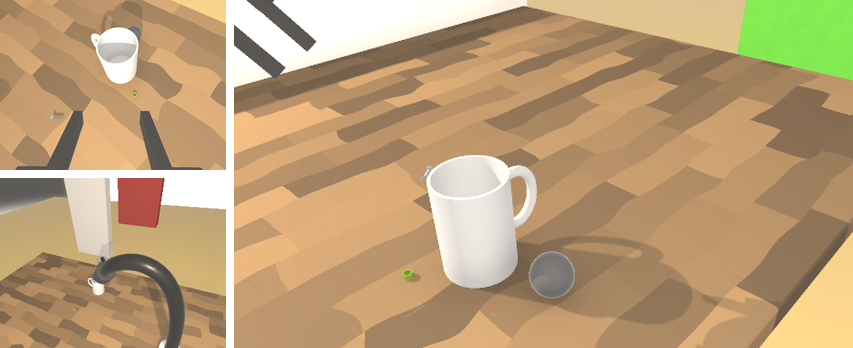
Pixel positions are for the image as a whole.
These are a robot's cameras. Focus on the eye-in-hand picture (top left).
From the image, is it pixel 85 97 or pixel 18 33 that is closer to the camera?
pixel 85 97

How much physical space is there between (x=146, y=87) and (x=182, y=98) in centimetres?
7.3

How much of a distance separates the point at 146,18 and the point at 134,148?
306mm

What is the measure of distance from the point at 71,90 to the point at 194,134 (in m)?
0.269

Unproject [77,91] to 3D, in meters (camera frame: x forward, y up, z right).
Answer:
(0.326, -0.015, -0.080)

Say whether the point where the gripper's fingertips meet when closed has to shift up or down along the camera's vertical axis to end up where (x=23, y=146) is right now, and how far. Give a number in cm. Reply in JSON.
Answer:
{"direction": "down", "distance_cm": 10.9}

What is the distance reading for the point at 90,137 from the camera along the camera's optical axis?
11.55 inches

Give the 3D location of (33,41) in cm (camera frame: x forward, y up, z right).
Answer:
(38.5, 11.8, -21.4)

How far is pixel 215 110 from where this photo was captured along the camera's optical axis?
279mm

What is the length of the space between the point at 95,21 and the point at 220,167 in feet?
1.349

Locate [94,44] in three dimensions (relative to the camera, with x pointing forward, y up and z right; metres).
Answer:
(0.302, 0.085, -0.038)

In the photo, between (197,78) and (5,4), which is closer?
(197,78)

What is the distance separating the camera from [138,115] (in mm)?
294

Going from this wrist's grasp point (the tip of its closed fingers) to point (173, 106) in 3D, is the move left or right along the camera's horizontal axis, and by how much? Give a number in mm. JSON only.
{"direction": "right", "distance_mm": 125}

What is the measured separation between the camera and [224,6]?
109.2 centimetres

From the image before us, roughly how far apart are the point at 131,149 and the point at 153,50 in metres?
0.220

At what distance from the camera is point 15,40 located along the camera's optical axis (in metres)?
0.393

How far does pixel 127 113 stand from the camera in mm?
298

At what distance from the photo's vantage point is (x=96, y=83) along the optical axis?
0.326 meters

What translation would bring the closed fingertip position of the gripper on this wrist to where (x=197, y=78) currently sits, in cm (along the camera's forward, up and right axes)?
(20.1, 3.7, 18.0)

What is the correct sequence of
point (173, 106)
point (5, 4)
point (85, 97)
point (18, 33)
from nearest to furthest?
1. point (173, 106)
2. point (85, 97)
3. point (18, 33)
4. point (5, 4)

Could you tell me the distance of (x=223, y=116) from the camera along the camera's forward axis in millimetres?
274

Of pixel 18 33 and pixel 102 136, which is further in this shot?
pixel 18 33

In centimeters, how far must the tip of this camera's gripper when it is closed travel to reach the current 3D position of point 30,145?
28.7

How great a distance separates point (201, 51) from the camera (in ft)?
1.042

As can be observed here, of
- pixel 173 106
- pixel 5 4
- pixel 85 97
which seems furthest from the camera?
pixel 5 4

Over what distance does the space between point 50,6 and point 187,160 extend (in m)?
0.508
